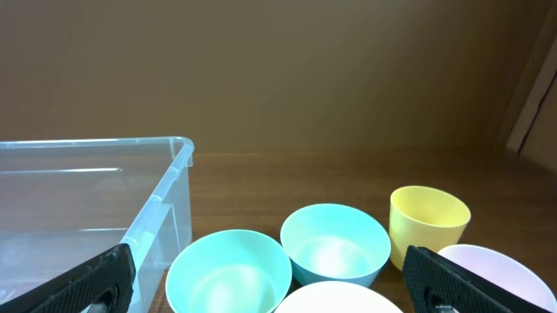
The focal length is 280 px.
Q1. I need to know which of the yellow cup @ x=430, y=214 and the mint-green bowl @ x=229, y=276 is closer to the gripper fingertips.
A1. The mint-green bowl

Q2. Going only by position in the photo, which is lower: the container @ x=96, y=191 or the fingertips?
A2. The fingertips

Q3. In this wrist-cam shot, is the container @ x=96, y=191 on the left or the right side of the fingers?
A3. Left

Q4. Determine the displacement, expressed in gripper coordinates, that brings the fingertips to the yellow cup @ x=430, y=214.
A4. 0.184 metres right, 0.134 metres down and 0.208 metres forward

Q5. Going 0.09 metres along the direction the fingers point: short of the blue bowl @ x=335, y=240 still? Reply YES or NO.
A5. YES

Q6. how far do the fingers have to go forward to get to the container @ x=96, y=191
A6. Approximately 0.238 metres

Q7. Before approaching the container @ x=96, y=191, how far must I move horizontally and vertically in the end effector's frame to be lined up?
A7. 0.235 metres left and 0.123 metres down

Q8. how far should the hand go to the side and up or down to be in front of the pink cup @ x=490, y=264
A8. 0.183 metres right and 0.114 metres down

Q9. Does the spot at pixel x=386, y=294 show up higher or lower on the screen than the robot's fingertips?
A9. Lower

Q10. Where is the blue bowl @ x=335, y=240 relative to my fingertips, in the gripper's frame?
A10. 0.076 metres right, 0.183 metres down and 0.218 metres forward

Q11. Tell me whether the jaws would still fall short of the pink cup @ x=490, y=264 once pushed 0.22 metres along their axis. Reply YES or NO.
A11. NO

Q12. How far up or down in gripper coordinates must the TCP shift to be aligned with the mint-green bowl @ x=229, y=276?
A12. 0.185 metres down

